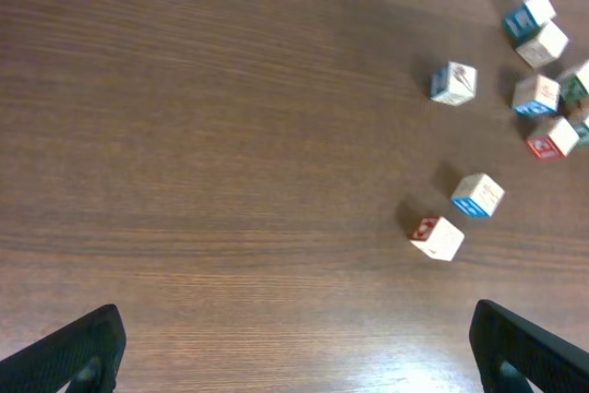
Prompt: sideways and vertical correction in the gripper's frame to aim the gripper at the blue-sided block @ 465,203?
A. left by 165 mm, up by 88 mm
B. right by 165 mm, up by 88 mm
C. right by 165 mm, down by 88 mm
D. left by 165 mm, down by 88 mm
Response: C

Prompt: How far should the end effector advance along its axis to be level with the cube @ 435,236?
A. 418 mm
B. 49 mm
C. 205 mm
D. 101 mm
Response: C

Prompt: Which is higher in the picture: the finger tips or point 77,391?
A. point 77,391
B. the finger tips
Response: B

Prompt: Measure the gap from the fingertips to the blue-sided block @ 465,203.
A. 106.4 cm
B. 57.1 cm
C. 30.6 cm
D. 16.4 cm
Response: C

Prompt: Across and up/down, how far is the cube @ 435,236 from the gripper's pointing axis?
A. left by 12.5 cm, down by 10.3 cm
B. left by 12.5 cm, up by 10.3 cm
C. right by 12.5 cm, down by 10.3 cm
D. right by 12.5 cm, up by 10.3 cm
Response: C

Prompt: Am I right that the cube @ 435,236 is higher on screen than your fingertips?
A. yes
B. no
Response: A

